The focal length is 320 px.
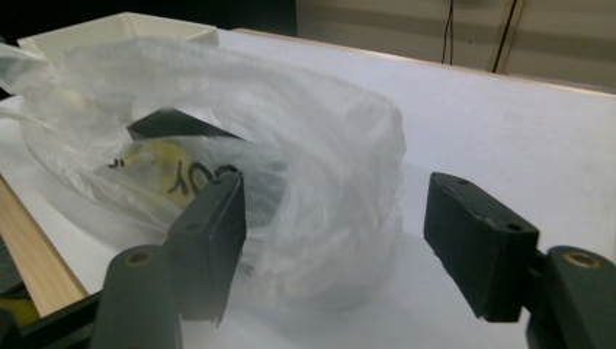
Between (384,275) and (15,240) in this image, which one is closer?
(384,275)

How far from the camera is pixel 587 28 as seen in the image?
114.6 cm

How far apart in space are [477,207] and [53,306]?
0.30 metres

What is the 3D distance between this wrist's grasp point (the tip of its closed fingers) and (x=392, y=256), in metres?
0.15

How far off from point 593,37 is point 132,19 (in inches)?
59.11

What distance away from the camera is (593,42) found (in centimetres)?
115.8

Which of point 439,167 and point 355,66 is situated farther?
point 355,66

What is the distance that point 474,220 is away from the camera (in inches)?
2.90

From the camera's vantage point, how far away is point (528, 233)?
0.212 ft

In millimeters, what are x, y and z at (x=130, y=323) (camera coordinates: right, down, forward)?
(-27, 23, 48)

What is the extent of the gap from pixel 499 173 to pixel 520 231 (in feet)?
0.88

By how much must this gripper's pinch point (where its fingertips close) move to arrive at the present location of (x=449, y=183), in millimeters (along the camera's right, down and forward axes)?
(31, -4, -24)

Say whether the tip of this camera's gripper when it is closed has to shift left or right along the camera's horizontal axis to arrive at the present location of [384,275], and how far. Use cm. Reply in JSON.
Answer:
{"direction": "right", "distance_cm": 4.6}

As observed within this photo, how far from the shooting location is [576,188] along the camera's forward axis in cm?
27.5

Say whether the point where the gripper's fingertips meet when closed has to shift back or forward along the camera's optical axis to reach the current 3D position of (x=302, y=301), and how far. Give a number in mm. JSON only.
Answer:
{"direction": "forward", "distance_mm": 103}

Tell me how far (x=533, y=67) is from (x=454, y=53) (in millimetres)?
320

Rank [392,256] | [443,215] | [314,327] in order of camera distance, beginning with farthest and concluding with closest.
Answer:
[392,256], [314,327], [443,215]

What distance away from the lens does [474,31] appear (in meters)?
1.33

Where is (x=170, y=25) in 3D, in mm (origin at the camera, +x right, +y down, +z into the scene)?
(-229, -249, 526)

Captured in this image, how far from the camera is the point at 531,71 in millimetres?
1312

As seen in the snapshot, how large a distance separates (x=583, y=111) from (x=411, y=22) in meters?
1.26

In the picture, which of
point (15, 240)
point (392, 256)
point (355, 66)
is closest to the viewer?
point (392, 256)

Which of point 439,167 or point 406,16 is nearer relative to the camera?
point 439,167

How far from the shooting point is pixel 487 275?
0.229 feet

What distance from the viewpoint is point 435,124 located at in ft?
1.22

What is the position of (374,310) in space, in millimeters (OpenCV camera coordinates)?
(44, 90, 208)

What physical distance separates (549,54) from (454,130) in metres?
1.27
